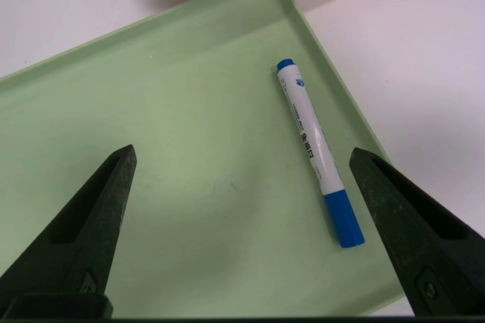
Scanning sideways across the image, starting from which edge, left or right, would the pale green tray at pixel 69,112 turn up sooner?
left
Which way should the pale green tray at pixel 69,112 slide to get closer to the centre of the photo, left or right?
right
If the blue cap at pixel 344,219 were pushed to the right in the image, would it end up nearer the photo's centre?
no
